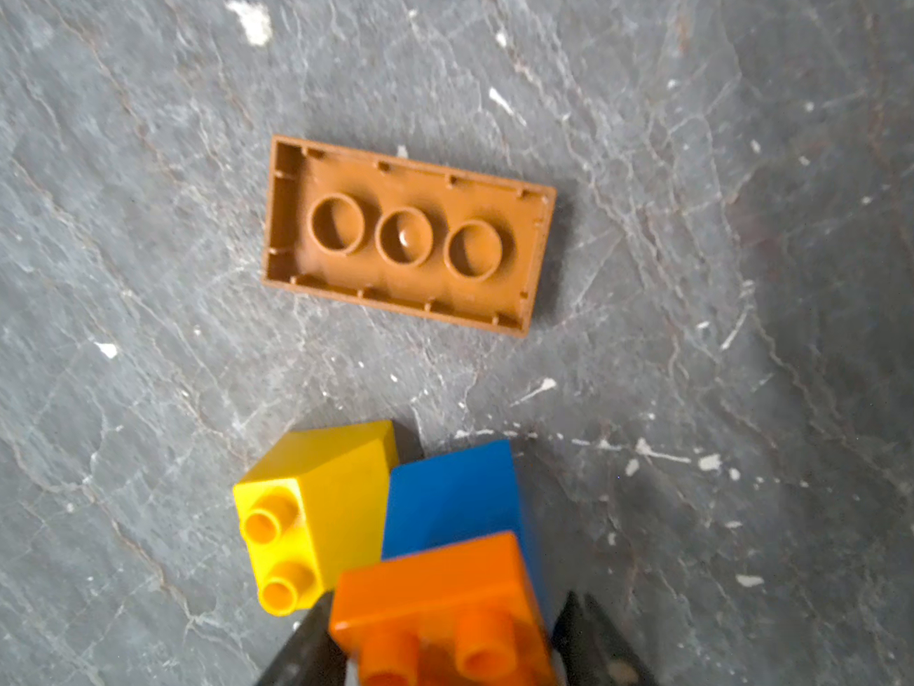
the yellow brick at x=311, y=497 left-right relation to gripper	Left.
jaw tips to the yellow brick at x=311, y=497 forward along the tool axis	2.0cm.
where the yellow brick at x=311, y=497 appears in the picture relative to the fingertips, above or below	Above.
